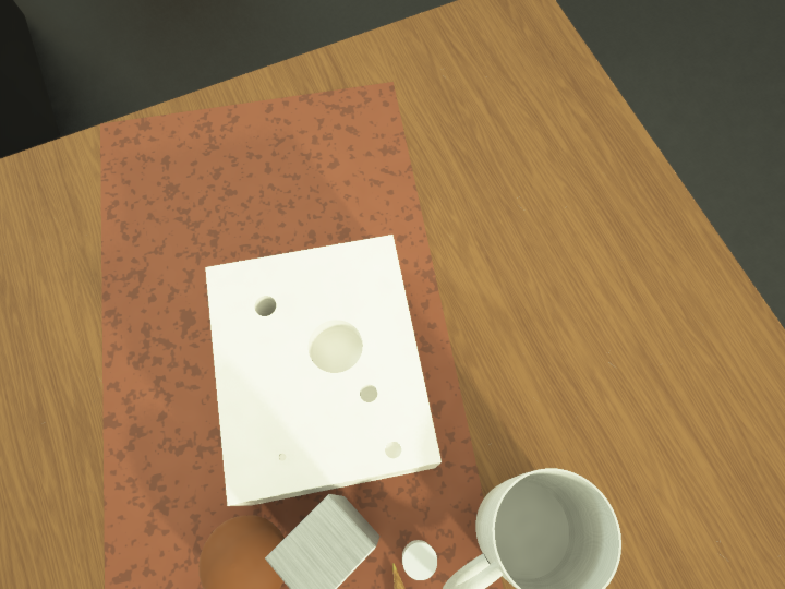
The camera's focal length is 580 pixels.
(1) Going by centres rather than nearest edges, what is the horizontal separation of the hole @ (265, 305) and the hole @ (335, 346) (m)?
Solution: around 0.067 m
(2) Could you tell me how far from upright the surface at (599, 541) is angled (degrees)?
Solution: around 1 degree
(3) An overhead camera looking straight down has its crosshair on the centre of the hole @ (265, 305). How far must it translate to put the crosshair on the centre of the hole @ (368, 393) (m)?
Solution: around 0.110 m
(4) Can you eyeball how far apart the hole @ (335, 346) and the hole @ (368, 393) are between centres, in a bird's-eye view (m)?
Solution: around 0.046 m
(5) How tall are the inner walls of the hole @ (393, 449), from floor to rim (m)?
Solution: around 0.004 m
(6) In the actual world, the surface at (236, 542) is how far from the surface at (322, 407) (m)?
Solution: around 0.113 m
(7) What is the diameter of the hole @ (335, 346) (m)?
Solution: around 0.043 m
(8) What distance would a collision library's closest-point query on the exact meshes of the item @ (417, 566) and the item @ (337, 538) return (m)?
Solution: around 0.022 m
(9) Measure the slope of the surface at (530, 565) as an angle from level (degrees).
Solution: around 0 degrees
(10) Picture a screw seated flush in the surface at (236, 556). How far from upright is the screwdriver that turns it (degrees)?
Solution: around 10 degrees
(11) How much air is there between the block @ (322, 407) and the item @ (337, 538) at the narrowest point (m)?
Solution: around 0.008 m
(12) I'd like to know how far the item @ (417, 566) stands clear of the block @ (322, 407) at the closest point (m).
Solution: around 0.053 m
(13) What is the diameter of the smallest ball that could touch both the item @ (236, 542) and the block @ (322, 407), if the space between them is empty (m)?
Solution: around 0.008 m
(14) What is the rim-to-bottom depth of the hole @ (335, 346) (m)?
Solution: around 0.018 m
